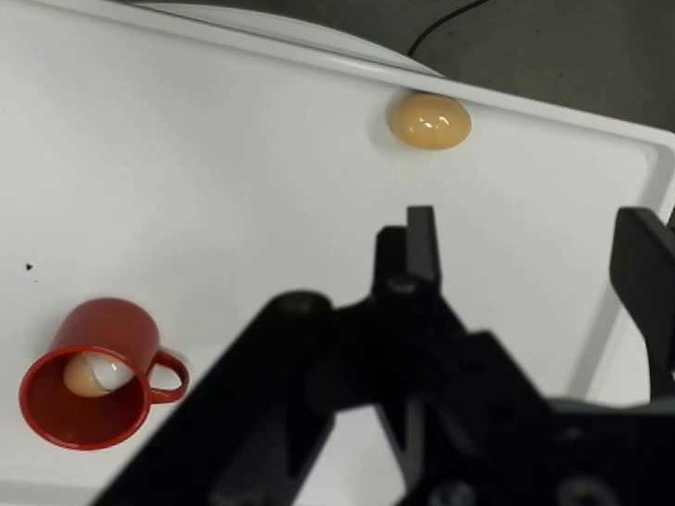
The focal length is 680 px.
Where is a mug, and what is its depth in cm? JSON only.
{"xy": [110, 329], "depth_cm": 54.5}
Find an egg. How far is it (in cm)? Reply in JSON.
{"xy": [430, 119], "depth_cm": 53.5}
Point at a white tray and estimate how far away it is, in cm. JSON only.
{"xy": [147, 151], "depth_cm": 54.8}
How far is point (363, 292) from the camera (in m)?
0.621
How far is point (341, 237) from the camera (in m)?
0.599
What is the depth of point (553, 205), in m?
0.614
